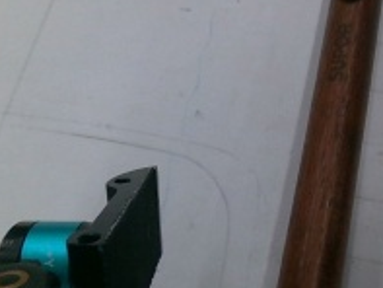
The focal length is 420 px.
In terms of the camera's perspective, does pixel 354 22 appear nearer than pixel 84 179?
Yes

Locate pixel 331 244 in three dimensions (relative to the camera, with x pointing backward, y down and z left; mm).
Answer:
(-111, 27, -38)

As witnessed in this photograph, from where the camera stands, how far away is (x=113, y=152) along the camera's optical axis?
0.158 m

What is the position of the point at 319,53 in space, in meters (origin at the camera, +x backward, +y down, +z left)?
(-0.141, -0.030, -0.043)

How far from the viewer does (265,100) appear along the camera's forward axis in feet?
0.498

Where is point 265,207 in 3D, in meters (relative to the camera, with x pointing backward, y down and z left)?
(-0.138, 0.021, -0.025)

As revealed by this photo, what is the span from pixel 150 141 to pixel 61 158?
35 millimetres

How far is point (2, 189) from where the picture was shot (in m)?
0.163

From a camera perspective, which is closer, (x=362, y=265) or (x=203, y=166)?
(x=362, y=265)

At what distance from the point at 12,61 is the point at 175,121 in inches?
3.02

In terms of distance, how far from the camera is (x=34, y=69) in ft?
0.591

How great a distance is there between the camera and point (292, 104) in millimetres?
149

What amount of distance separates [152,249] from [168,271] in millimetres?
44

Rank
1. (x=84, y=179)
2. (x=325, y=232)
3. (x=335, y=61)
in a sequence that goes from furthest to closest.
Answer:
1. (x=84, y=179)
2. (x=335, y=61)
3. (x=325, y=232)

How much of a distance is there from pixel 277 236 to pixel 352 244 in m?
0.024

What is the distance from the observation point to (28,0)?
0.638 ft

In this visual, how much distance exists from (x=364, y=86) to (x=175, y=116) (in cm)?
6.7

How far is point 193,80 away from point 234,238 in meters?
0.061

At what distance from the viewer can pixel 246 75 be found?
0.157 metres

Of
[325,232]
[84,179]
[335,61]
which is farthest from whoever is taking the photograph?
[84,179]

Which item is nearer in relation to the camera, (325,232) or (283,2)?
(325,232)

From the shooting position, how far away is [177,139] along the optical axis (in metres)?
0.154

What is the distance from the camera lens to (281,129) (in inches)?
5.76
